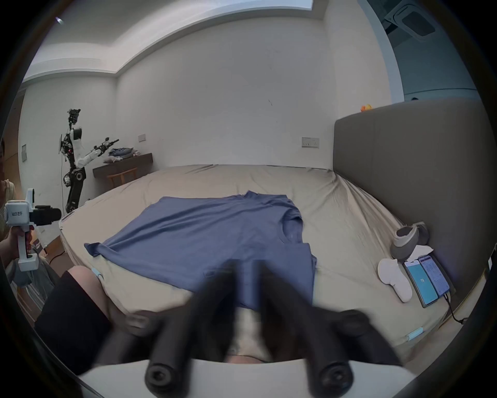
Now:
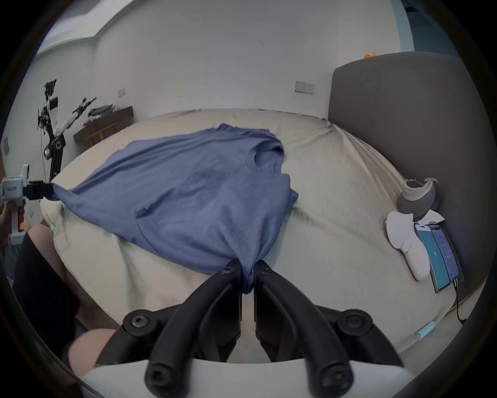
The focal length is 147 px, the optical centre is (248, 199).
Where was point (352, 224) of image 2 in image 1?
[352, 273]
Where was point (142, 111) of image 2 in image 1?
[161, 159]
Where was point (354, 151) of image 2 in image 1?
[357, 206]
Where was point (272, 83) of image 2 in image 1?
[282, 140]
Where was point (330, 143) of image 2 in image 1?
[336, 203]
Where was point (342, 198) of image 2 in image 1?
[346, 255]
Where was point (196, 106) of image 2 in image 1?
[213, 161]
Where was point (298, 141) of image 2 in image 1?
[311, 206]
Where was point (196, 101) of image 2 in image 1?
[213, 156]
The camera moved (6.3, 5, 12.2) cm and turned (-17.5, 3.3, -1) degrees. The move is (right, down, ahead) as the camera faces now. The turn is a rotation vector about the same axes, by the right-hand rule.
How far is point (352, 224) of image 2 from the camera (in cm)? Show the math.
In image 1: (352, 273)
Lens distortion: too large to triangulate
Depth ≈ 18.7 cm
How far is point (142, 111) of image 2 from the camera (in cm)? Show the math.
In image 1: (161, 159)
Lens distortion: too large to triangulate
Depth ≈ 127.3 cm
